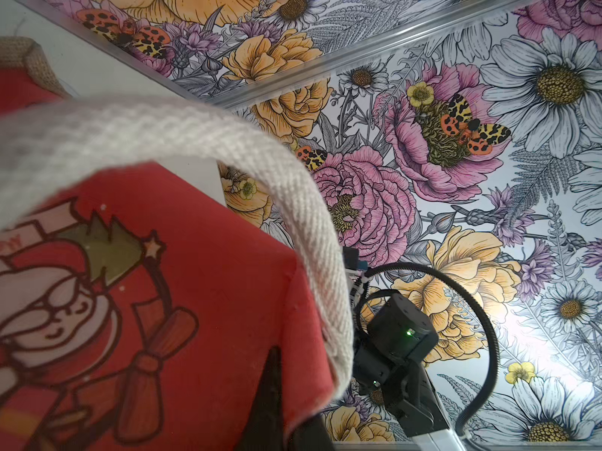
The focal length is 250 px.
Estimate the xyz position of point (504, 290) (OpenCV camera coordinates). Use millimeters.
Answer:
(524, 156, 691)

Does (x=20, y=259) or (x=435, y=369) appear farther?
(x=435, y=369)

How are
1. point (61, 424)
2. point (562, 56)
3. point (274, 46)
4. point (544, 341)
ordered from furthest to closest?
point (544, 341) > point (562, 56) > point (274, 46) > point (61, 424)

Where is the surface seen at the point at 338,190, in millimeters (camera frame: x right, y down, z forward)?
(102, -94, 724)

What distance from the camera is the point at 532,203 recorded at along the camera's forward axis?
2.163ft

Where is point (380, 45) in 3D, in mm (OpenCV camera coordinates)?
(201, -432, 648)

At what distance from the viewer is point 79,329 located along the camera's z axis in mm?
85

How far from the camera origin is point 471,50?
0.638 metres

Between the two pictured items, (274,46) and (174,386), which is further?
(274,46)

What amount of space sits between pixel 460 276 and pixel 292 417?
2.531ft

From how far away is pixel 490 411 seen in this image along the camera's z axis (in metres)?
0.731

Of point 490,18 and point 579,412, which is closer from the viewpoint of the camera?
point 490,18

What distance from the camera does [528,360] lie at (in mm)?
703

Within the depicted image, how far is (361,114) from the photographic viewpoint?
0.691 m

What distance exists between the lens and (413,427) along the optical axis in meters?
0.360

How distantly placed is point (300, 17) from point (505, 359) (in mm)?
922

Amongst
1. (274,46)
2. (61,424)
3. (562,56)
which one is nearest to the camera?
(61,424)

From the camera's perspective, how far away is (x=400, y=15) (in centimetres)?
58.3

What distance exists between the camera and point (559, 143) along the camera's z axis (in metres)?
0.636

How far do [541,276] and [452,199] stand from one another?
27.7 centimetres

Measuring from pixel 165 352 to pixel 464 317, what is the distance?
0.812m

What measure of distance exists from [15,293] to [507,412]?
101.6cm

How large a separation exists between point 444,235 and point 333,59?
0.525 meters
